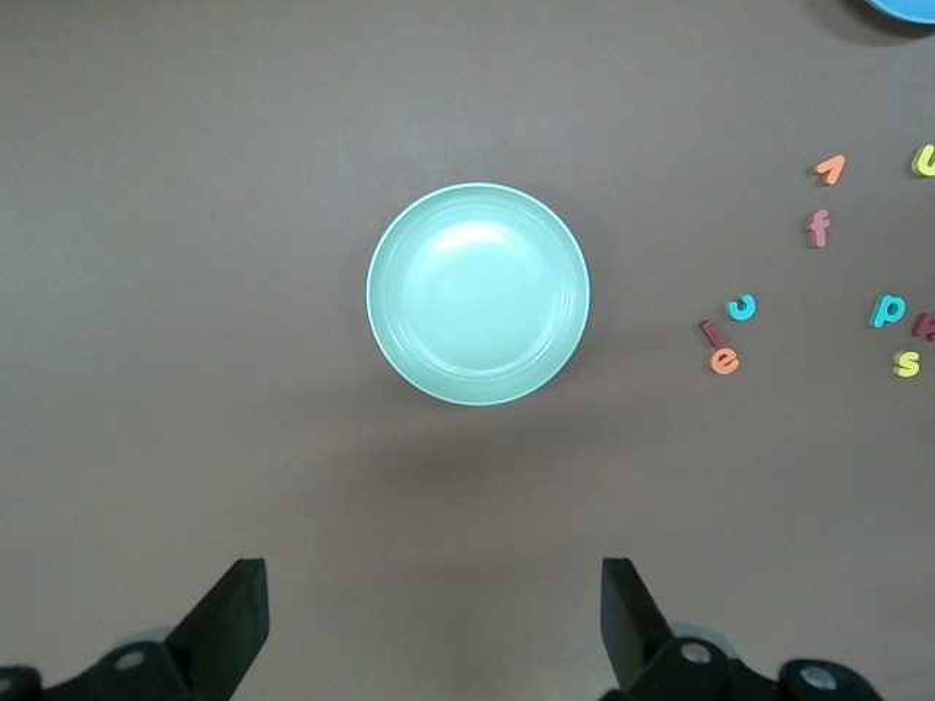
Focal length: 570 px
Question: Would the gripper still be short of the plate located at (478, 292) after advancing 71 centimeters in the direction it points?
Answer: no

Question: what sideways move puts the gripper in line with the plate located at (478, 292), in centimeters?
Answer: right by 1.5 centimeters

